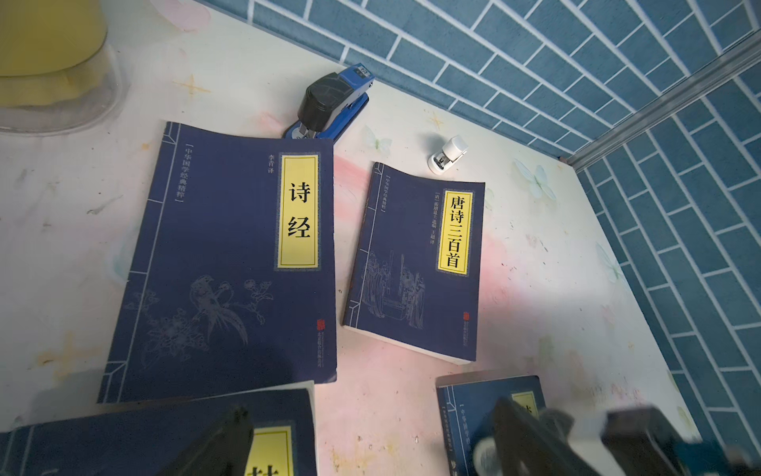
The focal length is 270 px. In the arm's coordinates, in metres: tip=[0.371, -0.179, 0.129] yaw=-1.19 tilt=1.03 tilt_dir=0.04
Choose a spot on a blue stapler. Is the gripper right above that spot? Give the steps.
Blue stapler: at (333, 103)
Spot straight below the gripper: (291, 403)
Offset right in the picture ≈ -0.010 m (as if seen from straight overhead; perspective puts the point's pixel right of the landing spot)
Offset up in the picture ≈ 0.213 m
Picture right, in the arm's axes = (cos(yaw), sin(yaw)) = (cos(-1.19), sin(-1.19)) = (0.372, -0.928)
Picture up, in the arm's axes = (-sin(yaw), cos(yaw)) = (0.928, 0.372)
Move = offset right × picture right + offset up × picture up = -0.010 × (0.372, -0.928) + 0.213 × (0.928, 0.372) = (0.194, 0.089) m
Goal = tip + move = (0.371, -0.179) + (0.194, 0.089) = (0.565, -0.090) m
Length of the move = √(0.194² + 0.089²) = 0.213 m
Lined up (within 0.02 m)? 0.213 ≥ 0.02, so no
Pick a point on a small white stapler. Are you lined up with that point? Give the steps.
Small white stapler: at (448, 153)
Spot straight below the gripper: (291, 403)
Offset right in the picture ≈ 0.151 m
Offset up in the picture ≈ 0.261 m
Picture right, in the arm's axes = (cos(yaw), sin(yaw)) = (cos(-1.19), sin(-1.19)) = (0.372, -0.928)
Picture up, in the arm's axes = (-sin(yaw), cos(yaw)) = (0.928, 0.372)
Move = offset right × picture right + offset up × picture up = 0.151 × (0.372, -0.928) + 0.261 × (0.928, 0.372) = (0.298, -0.043) m
Goal = tip + move = (0.371, -0.179) + (0.298, -0.043) = (0.669, -0.222) m
Length of the move = √(0.298² + (-0.043)²) = 0.301 m
Lined up (within 0.02 m)? 0.301 ≥ 0.02, so no
